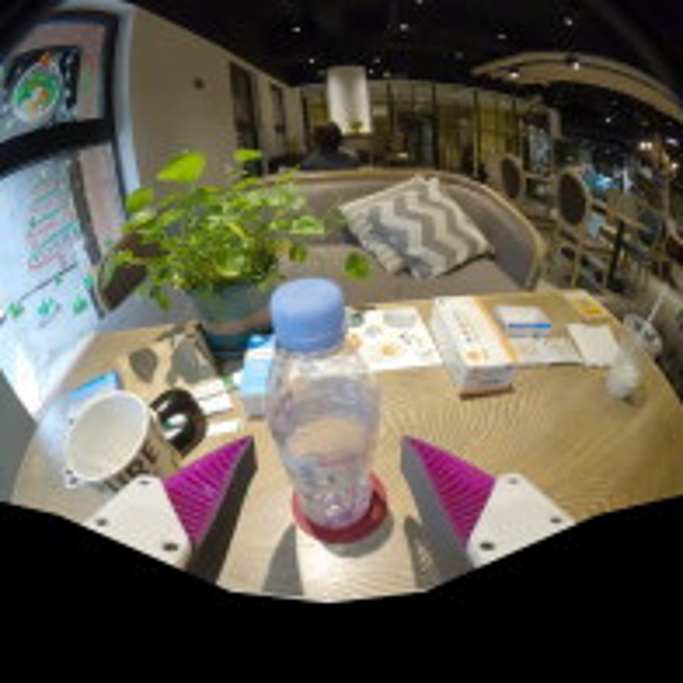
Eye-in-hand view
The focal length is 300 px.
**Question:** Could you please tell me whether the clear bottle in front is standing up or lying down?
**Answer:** Standing upright

**Question:** Measure the straight-line distance from the wooden table at <531, 444> to the round red coaster at <343, 531>. (in centimetres) Answer in a sentence.
**Answer:** distance from the wooden table at <531, 444> to the round red coaster at <343, 531> is roughly 22.8 cm

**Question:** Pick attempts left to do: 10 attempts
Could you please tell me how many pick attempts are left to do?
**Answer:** There are 10 attempts left to do.

**Question:** What's the camera depth reading for the leafy green plant at <235, 235> (centimetres)? Answer in a sentence.
**Answer:** Along the camera's viewing axis, the leafy green plant at <235, 235> is 32.9 cm out.

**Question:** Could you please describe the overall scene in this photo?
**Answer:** The photo shows a wooden table in what looks like a café, with a bottle, a potted plant, boxes, papers and cups on it. Two gripper fingers reach in from the bottom of the view. Behind the table are a cushioned seat with a patterned pillow, other chairs, and a person in the background.

**Question:** Could you estimate how far the round red coaster at <343, 531> is from the camera (centimetres)? Answer in a sentence.
**Answer:** Seen from the camera, the round red coaster at <343, 531> lies at a depth of 23.4 cm.

**Question:** The wooden table at <531, 444> or the white cup at <102, 437>: which one is nearer the camera? Answer in a sentence.
**Answer:** Measured from the camera, the closer of the wooden table at <531, 444> and the white cup at <102, 437> is the white cup.

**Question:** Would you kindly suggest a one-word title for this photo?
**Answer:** Café

